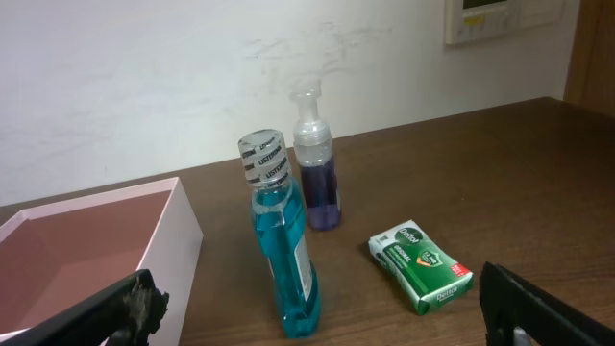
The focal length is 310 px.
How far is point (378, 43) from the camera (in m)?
0.548
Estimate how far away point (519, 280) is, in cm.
7.6
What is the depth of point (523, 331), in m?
0.073
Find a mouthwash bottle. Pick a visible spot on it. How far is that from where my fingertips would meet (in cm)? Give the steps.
Where the fingertips would meet: at (304, 286), depth ≈ 9.5 cm
Mouthwash bottle: at (279, 214), depth ≈ 21.3 cm
Ahead = object depth − fingertip depth = 21.3 − 9.5 = 11.8 cm
Right of the fingertips ≈ -1.7 cm
Down from the fingertips ≈ -0.6 cm
Total distance = √(ahead² + right² + down²) = √(11.8² + (-1.7)² + (-0.6)²) = 11.9 cm
